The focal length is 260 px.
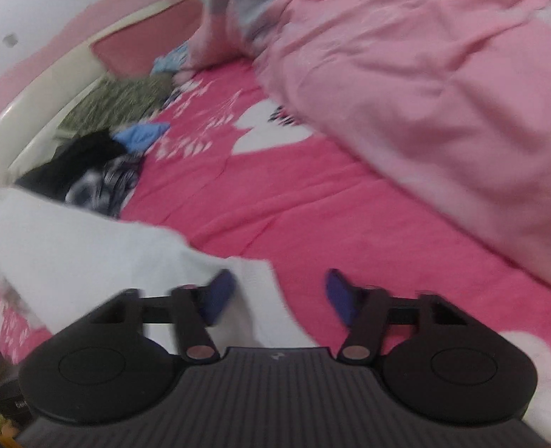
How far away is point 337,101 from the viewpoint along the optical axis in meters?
0.223

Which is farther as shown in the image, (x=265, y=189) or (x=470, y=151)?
(x=265, y=189)

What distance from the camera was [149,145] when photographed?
0.454 m

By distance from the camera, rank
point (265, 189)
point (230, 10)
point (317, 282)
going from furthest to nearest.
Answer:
point (230, 10) > point (265, 189) > point (317, 282)

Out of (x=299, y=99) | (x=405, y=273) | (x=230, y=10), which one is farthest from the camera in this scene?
(x=230, y=10)

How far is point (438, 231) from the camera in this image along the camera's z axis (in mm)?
149

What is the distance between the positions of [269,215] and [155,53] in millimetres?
1026

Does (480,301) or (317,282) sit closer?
(480,301)

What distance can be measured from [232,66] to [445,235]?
726mm

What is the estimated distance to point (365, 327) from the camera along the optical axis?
0.068m

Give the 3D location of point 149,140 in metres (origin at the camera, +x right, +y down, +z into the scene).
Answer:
(-0.245, -0.160, 0.452)

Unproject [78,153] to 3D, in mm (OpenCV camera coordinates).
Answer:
(-364, -126, 374)

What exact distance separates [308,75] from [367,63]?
0.277 feet

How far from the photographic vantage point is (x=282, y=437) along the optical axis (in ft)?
0.119

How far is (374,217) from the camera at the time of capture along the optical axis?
17.8cm

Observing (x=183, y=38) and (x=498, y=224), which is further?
(x=183, y=38)

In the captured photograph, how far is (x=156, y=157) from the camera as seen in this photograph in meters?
0.412

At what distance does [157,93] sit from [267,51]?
1.486 feet

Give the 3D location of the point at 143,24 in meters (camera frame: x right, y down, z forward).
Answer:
(-0.571, -0.843, 0.780)

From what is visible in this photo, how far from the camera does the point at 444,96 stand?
5.21 inches

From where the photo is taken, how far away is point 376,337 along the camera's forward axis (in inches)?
2.48

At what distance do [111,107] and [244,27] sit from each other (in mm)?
499

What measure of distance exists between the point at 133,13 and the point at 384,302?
134.9 centimetres
